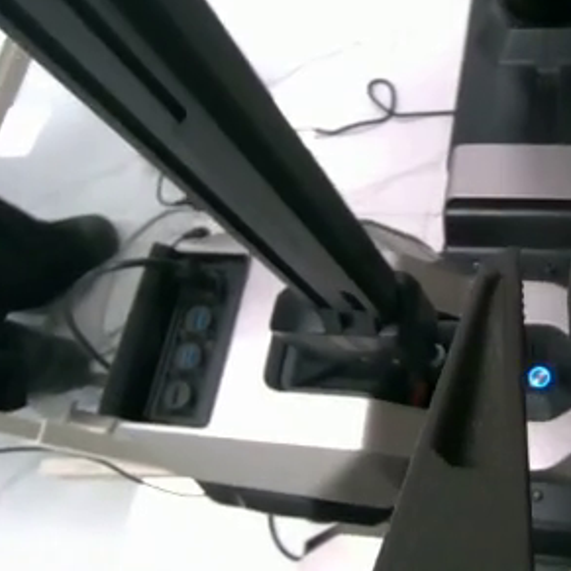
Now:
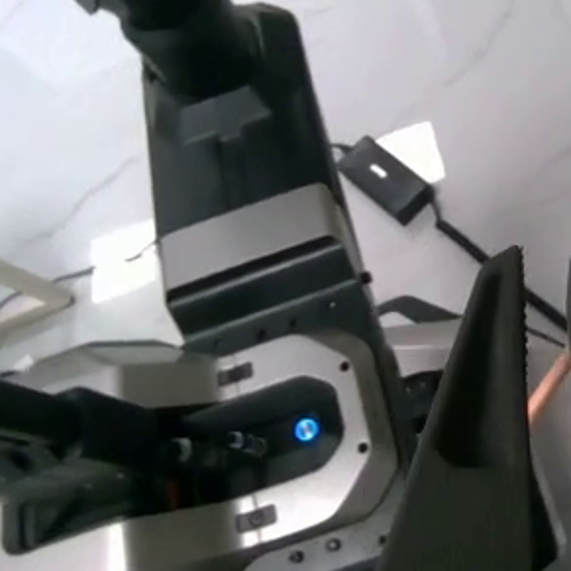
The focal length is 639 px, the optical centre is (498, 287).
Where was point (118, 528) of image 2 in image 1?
[364, 403]
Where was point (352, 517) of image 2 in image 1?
[560, 477]
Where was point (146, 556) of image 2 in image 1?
[381, 438]
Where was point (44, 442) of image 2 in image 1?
[375, 314]
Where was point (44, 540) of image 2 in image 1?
[298, 386]
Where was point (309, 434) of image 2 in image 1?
[541, 382]
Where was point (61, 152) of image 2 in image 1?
[300, 14]
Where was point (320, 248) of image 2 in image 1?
out of view
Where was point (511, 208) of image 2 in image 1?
out of view
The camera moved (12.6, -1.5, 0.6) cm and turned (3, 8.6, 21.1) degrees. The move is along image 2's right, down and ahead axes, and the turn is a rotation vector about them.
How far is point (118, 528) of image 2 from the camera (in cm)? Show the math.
Match in image 1: (364, 403)
Lens distortion: too large to triangulate
Estimated depth ≈ 39.1 cm
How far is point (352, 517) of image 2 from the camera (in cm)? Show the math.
Match in image 1: (560, 477)
Lens distortion: small
Without the rotation = (560, 477) rotated by (-3, -8.6, -21.1) degrees = (537, 493)
Disparity in x = 537 - 352 = 185 px
Pixels from centre = 537 - 498 = 39 px
Depth = (focal length * move right - pixels from centre * move ahead) / disparity = (639 * 12.6 - 39 * 0.6) / 185 = (8051.4 - 23.4) / 185 = 8028 / 185 = 43.4 cm
